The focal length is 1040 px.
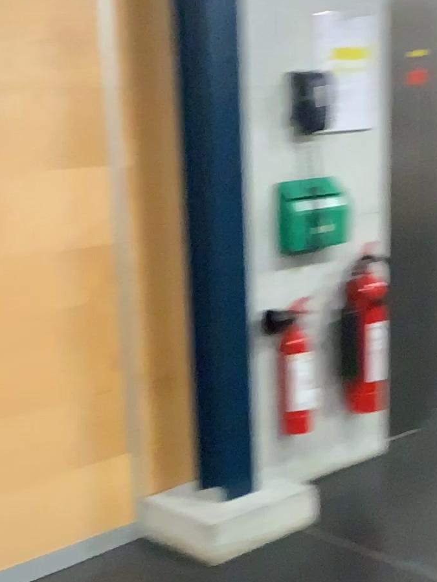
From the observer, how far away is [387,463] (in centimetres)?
423

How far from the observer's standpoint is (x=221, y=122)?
11.8 ft

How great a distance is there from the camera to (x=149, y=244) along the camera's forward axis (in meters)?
3.46

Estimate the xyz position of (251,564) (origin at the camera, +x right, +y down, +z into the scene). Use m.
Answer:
(0.11, 0.92, 3.41)

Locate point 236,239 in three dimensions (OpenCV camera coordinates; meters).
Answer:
(0.06, -0.18, 3.69)

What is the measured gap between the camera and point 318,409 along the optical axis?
13.6 ft

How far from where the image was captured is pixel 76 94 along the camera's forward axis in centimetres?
339

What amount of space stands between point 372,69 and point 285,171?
64cm

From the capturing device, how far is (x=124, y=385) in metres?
3.54

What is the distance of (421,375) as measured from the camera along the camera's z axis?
4.48m

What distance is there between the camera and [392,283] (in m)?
4.24

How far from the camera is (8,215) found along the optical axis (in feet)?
10.6

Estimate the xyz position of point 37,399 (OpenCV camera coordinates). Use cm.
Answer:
(-59, 35, 335)
